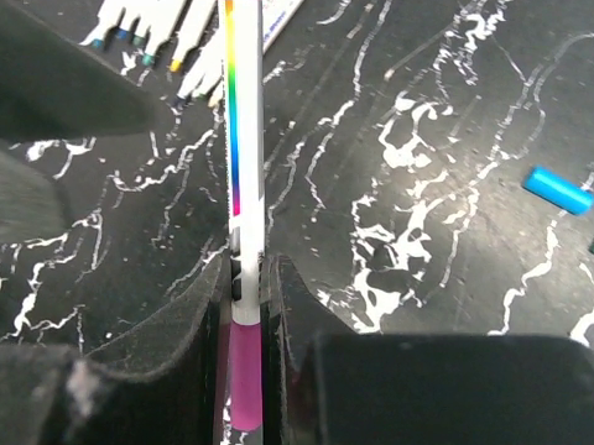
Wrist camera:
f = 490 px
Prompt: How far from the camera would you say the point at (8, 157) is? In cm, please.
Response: Its depth is about 9.2 cm.

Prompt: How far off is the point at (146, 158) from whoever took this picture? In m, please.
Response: It's roughly 0.318 m from the lens.

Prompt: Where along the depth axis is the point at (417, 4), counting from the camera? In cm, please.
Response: I'd estimate 27.5 cm.

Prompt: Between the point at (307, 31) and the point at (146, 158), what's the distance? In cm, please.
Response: Roughly 13.2 cm in a straight line.

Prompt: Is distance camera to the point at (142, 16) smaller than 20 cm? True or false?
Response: False

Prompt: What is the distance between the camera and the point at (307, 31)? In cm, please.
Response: 29.1 cm from the camera.

